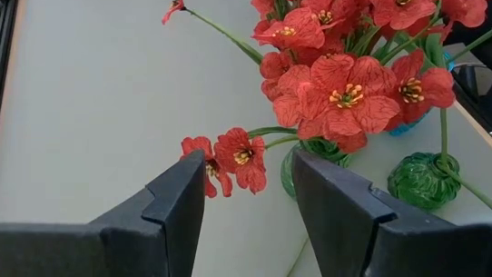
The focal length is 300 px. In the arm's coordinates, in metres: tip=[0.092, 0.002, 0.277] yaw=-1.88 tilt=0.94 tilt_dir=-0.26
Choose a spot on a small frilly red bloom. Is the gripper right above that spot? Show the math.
Small frilly red bloom: pixel (239, 153)
Where the gripper would land: (250, 267)
Gap right in the picture ~ -0.004 m
Gap up in the picture ~ 0.016 m
Picture right, in the arm's axes = (cos(yaw), sin(yaw)) = (cos(-1.88), sin(-1.88)) = (-0.304, -0.953)
Picture up, in the arm's axes = (-sin(yaw), cos(yaw)) = (0.953, -0.304)
Move = gap right * picture right + gap up * picture up = -0.004 * (-0.304, -0.953) + 0.016 * (0.953, -0.304) = (0.016, -0.001) m
New position = tip + move = (0.092, 0.002) + (0.016, -0.001) = (0.108, 0.001) m
Length of the move = sqrt(0.016**2 + (-0.001)**2) = 0.016 m
Lined up (within 0.02 m)? 0.016 < 0.02, so yes
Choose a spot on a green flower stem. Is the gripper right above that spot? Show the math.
Green flower stem: pixel (244, 46)
Where the gripper would land: (250, 267)
Gap right in the picture ~ 0.003 m
Gap up in the picture ~ 0.127 m
Picture right, in the arm's axes = (cos(yaw), sin(yaw)) = (cos(-1.88), sin(-1.88)) = (-0.304, -0.953)
Picture up, in the arm's axes = (-sin(yaw), cos(yaw)) = (0.953, -0.304)
Move = gap right * picture right + gap up * picture up = 0.003 * (-0.304, -0.953) + 0.127 * (0.953, -0.304) = (0.120, -0.041) m
New position = tip + move = (0.092, 0.002) + (0.120, -0.041) = (0.212, -0.039) m
Length of the move = sqrt(0.120**2 + (-0.041)**2) = 0.127 m
Lined up (within 0.02 m)? 0.127 >= 0.02, so no
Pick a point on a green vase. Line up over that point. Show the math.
Green vase: pixel (420, 184)
Where the gripper would land: (250, 267)
Gap right in the picture ~ 0.195 m
Gap up in the picture ~ 0.073 m
Picture right, in the arm's axes = (cos(yaw), sin(yaw)) = (cos(-1.88), sin(-1.88)) = (-0.304, -0.953)
Picture up, in the arm's axes = (-sin(yaw), cos(yaw)) = (0.953, -0.304)
Move = gap right * picture right + gap up * picture up = 0.195 * (-0.304, -0.953) + 0.073 * (0.953, -0.304) = (0.010, -0.208) m
New position = tip + move = (0.092, 0.002) + (0.010, -0.208) = (0.102, -0.206) m
Length of the move = sqrt(0.010**2 + (-0.208)**2) = 0.208 m
Already lined up (within 0.02 m)? 0.208 >= 0.02, so no
